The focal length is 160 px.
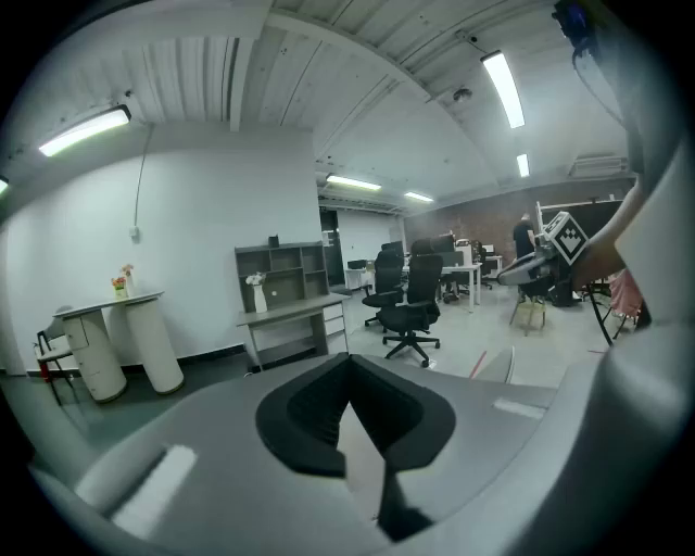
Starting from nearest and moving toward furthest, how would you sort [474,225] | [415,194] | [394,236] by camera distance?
[415,194], [474,225], [394,236]

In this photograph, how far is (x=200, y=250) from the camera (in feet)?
4.07

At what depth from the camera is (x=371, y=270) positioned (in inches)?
164.25

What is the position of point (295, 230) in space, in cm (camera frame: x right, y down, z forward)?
(-56.8, -51.4, 175.4)

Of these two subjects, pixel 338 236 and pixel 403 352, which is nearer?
pixel 403 352

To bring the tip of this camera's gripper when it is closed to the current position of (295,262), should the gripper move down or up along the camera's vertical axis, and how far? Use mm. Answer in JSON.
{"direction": "up", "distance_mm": 210}

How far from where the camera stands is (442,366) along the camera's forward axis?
1309mm

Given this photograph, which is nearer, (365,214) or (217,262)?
(217,262)

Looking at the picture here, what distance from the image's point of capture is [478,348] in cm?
141.4

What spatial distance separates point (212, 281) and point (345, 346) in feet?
4.87

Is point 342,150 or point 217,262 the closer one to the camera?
point 217,262

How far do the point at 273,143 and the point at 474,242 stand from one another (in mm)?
3463

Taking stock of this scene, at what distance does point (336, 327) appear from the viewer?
1557 mm

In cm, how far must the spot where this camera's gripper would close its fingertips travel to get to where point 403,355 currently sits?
181.8

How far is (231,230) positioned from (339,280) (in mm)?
3882

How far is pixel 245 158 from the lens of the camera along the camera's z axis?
1.40 metres

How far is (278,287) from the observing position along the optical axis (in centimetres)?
165.8

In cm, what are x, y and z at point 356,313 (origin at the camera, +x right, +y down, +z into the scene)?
(20.2, 73.7, 321.4)

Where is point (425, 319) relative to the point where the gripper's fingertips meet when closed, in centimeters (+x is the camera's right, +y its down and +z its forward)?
(70.7, 34.2, 127.1)

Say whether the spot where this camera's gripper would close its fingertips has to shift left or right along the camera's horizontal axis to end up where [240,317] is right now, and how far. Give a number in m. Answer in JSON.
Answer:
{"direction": "left", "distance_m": 0.901}

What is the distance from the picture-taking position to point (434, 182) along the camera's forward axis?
12.383ft

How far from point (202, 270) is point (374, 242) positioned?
5.02 meters

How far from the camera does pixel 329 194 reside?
13.002ft

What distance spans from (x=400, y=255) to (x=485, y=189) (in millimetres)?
4189

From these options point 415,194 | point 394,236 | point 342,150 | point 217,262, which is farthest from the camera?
point 394,236

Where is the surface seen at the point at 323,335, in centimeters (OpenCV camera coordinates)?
(-23.0, 57.3, 153.8)

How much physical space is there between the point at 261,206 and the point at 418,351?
7.239 feet
